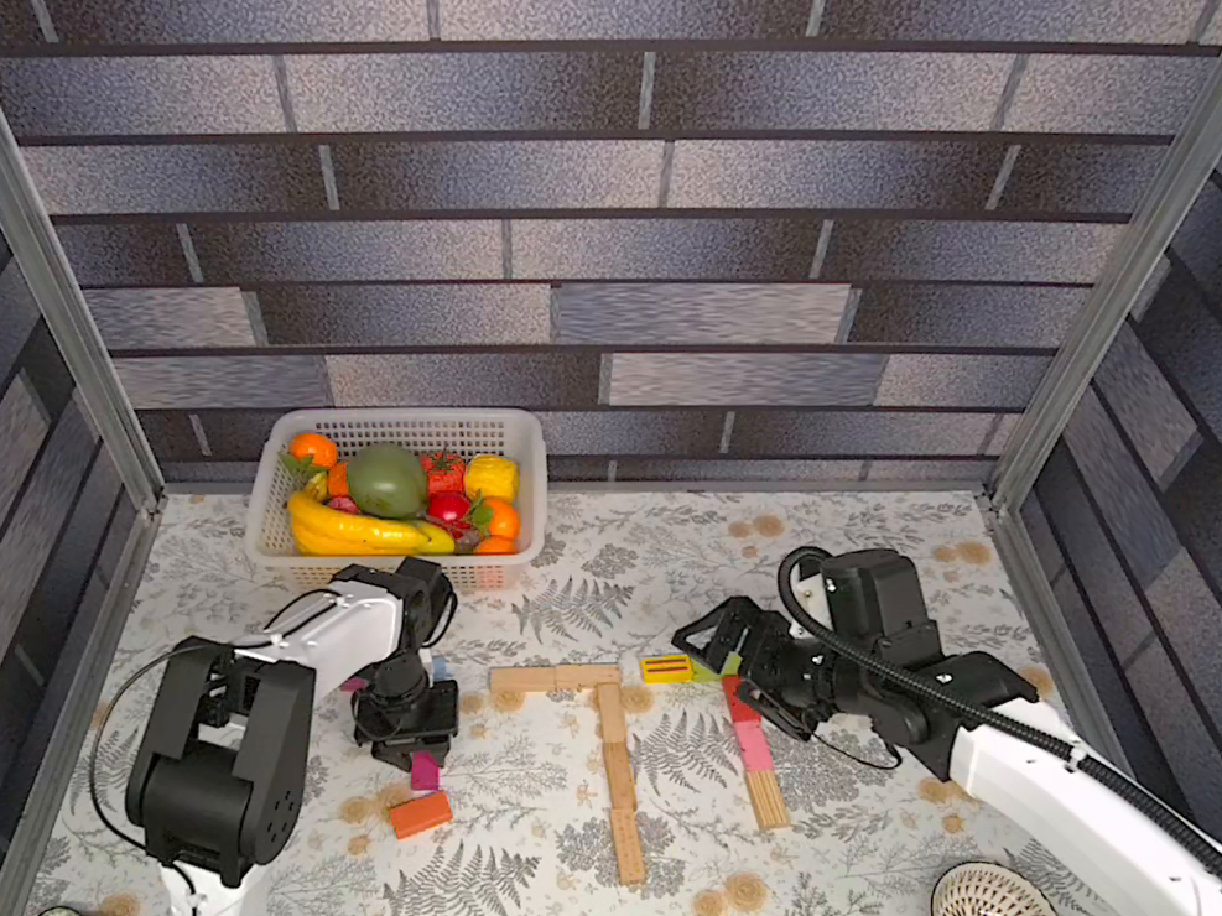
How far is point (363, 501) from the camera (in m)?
1.098
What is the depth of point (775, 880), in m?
0.898
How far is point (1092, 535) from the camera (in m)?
1.086
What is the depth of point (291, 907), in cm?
87.5
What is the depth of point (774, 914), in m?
0.875
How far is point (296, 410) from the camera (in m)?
1.182
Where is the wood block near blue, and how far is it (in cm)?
(611, 699), 101.7 cm
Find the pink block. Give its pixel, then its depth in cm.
(755, 754), 97.4 cm
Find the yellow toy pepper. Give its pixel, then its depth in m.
(497, 477), 1.160 m
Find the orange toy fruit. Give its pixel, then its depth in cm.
(318, 447), 115.1 cm
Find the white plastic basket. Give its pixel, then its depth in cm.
(519, 433), 117.1 cm
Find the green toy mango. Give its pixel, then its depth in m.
(388, 482), 1.103 m
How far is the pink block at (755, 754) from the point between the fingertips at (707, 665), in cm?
19.6
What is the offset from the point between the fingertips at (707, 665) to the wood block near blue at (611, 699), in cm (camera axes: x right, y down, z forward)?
-7.4, 5.9, 18.4
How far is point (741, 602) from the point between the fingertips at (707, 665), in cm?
10.8
